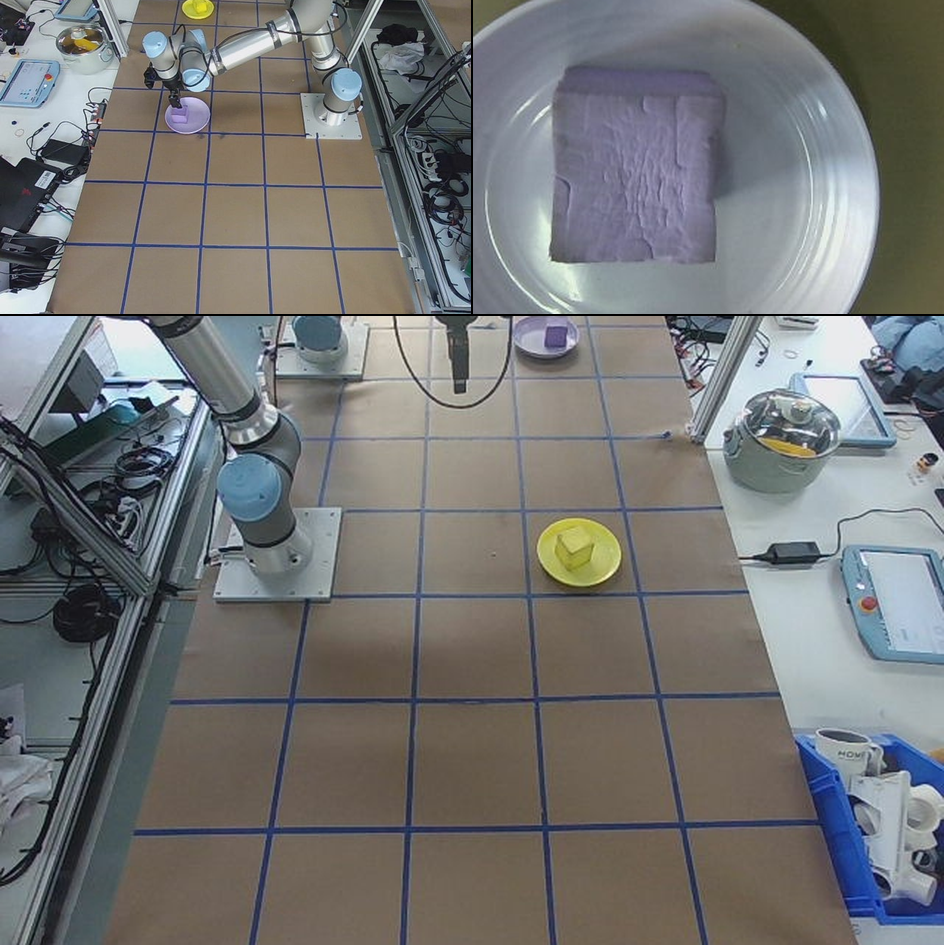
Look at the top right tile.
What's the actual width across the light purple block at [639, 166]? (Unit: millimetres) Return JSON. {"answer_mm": 61}
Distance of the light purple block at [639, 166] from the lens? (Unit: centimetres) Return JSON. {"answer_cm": 23.6}
